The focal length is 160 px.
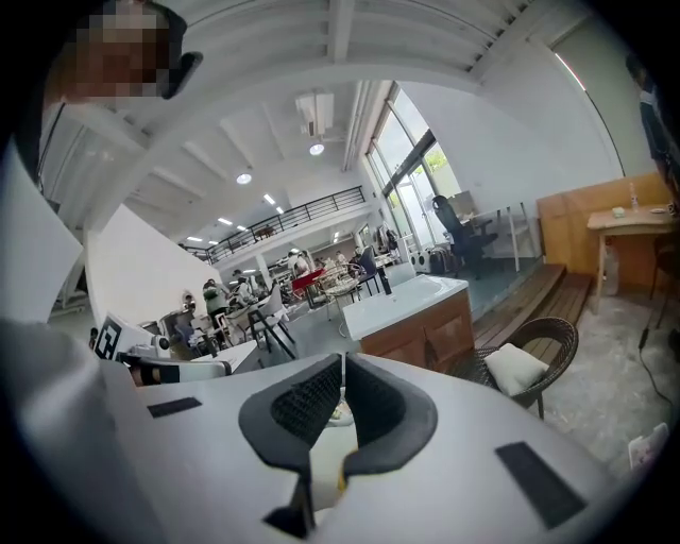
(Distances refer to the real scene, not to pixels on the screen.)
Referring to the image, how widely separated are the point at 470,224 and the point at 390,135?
4205 mm

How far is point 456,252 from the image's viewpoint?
6.639 feet

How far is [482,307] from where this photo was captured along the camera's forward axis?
4.228 ft

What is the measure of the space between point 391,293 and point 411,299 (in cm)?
22.5

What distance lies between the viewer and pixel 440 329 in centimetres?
74.7

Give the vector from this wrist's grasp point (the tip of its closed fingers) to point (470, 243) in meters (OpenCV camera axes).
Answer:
(1.712, -0.530, 1.723)

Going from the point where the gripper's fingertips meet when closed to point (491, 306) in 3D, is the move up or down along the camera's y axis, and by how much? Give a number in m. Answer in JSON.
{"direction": "down", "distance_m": 0.220}

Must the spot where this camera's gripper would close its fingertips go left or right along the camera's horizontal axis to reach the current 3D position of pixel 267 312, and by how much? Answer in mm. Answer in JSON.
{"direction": "left", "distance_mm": 837}

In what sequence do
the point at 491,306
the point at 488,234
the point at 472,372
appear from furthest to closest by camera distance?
the point at 488,234, the point at 491,306, the point at 472,372

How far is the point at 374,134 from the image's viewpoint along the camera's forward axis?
178.02 inches

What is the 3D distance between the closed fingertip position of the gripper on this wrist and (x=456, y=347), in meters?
0.977

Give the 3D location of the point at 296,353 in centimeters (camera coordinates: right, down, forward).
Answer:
(-56.0, 89.6, 182.4)

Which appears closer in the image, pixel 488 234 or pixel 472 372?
pixel 472 372

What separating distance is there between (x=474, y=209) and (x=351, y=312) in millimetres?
2955

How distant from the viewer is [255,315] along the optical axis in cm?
170.2

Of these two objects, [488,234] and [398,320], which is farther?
[488,234]

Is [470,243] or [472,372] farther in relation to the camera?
[470,243]

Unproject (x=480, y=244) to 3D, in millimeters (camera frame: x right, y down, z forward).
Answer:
(1888, -473, 1811)

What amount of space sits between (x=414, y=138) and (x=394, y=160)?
1225 mm

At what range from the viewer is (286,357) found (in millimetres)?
1800

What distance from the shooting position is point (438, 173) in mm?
3058

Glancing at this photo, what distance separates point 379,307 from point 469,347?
23.66 inches

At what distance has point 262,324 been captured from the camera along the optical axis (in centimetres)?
173.6

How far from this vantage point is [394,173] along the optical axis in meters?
4.594

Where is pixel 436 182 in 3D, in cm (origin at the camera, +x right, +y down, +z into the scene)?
(223.5, -233.9, 324.9)

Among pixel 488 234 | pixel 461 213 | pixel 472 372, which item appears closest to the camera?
pixel 472 372

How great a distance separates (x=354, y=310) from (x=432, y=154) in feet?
13.539
